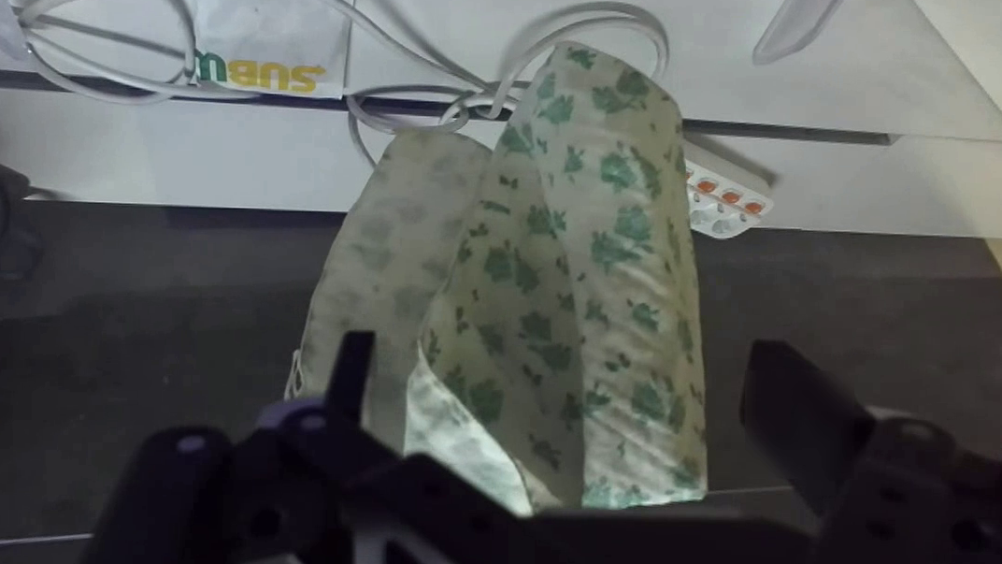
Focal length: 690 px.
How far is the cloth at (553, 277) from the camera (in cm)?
27.6
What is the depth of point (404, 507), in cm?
8.8
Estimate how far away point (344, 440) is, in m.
0.110
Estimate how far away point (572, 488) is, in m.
0.249
